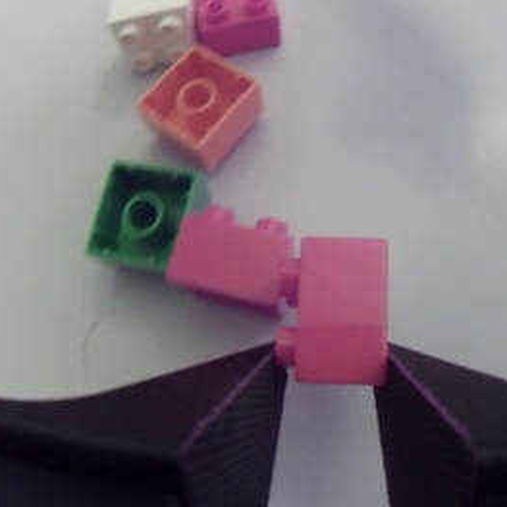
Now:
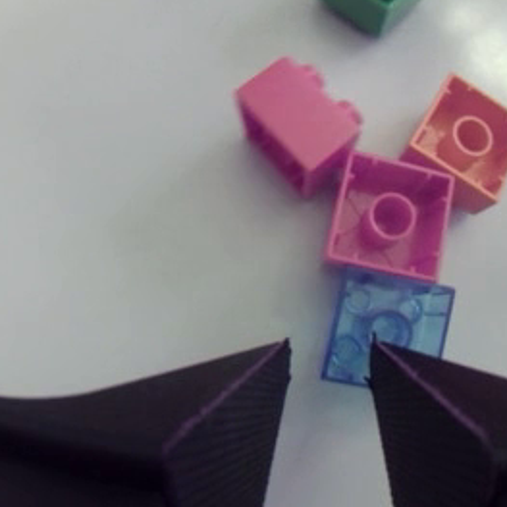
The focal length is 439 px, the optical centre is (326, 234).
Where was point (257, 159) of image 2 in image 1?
out of view
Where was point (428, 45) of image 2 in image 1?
hidden
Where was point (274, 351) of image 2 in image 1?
on the gripper
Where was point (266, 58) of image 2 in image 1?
hidden
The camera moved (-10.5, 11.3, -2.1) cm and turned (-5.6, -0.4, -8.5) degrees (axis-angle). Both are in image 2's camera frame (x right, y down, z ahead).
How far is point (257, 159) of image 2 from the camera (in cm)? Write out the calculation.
Match in image 1: out of view, so can't triangulate
Estimated depth ≈ 14.1 cm
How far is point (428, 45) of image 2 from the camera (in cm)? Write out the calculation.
Match in image 1: hidden, so can't triangulate
Estimated depth ≈ 15.4 cm
